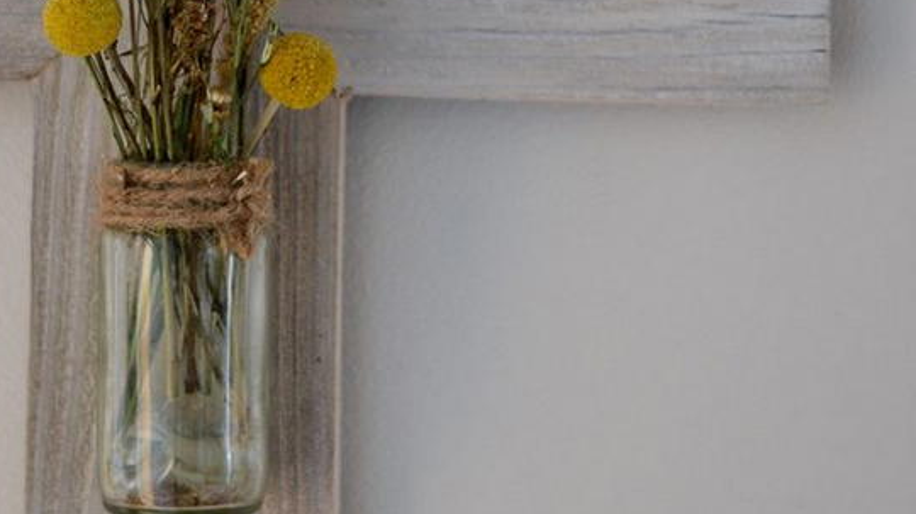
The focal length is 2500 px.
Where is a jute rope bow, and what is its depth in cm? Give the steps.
Location: (190, 199)
Edge pixels: (100, 194), (272, 204)
Apparent size = √((272 − 100)² + (204 − 194)²) = 172 px
True size ≈ 5.4 cm
Distance = focal length × true size / apparent size = 2500 × 5.4 / 172 = 78.5 cm
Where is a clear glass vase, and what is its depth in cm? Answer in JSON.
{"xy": [184, 375], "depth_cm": 78.6}
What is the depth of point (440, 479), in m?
0.876
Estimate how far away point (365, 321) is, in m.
0.877
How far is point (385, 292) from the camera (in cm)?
87.8
